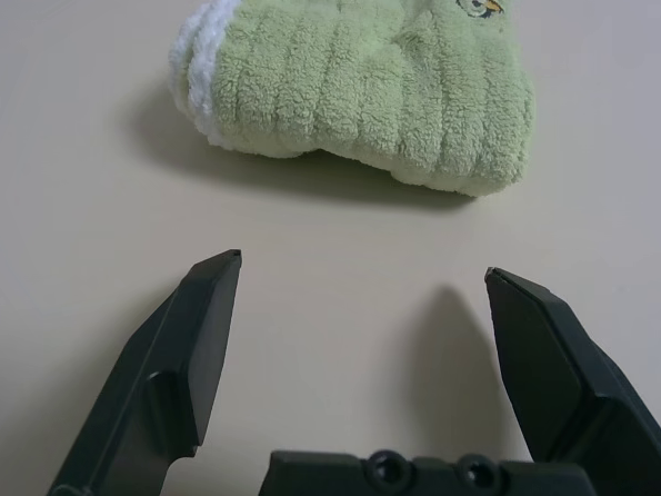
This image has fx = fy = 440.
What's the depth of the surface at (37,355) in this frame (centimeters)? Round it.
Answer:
14 centimeters
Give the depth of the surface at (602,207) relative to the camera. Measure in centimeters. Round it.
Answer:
16 centimeters
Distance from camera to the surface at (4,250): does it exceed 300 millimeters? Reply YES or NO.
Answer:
NO
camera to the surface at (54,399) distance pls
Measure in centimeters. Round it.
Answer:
13 centimeters
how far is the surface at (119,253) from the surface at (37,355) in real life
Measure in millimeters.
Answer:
41 millimeters
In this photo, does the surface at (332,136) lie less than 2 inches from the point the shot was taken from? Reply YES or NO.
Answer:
NO
